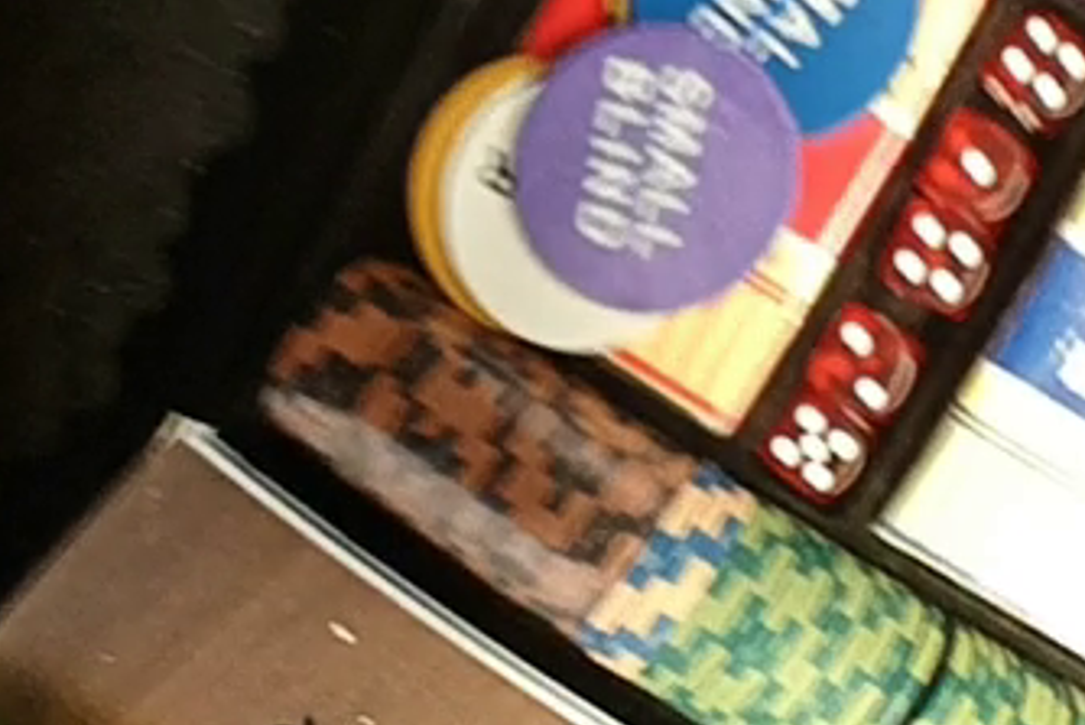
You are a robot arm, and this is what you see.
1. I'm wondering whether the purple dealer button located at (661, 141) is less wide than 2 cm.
nope
